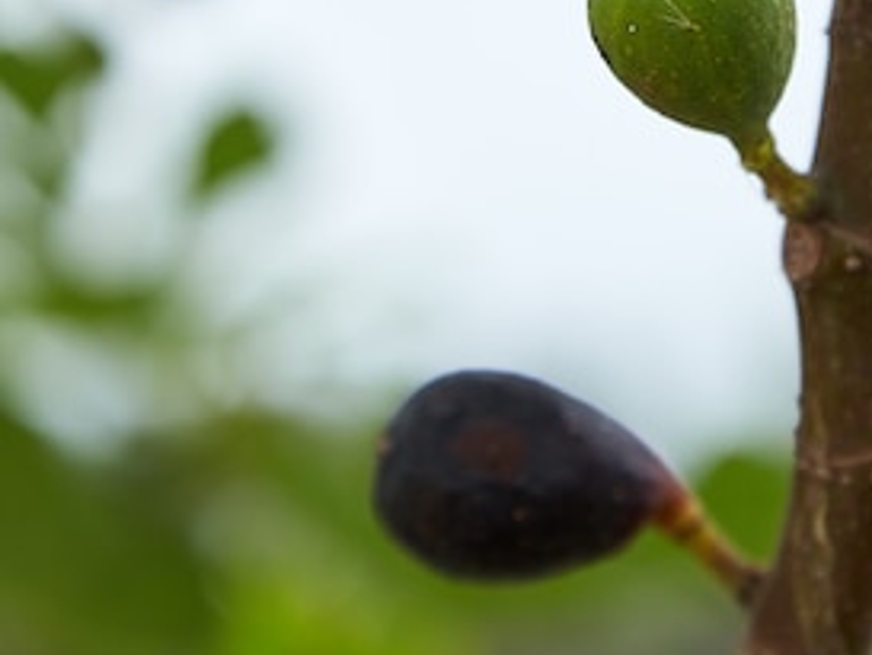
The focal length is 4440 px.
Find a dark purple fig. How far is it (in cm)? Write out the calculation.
Pixel: (531, 484)
Edges: (381, 448), (758, 570)
Apparent size = √((758 − 381)² + (570 − 448)²) = 396 px
Real size ≈ 6.3 cm
Distance = focal length × real size ÷ apparent size = 4440 × 6.3 ÷ 396 = 70.6 cm
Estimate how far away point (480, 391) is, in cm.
70.5
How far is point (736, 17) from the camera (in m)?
0.620
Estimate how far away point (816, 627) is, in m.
0.656
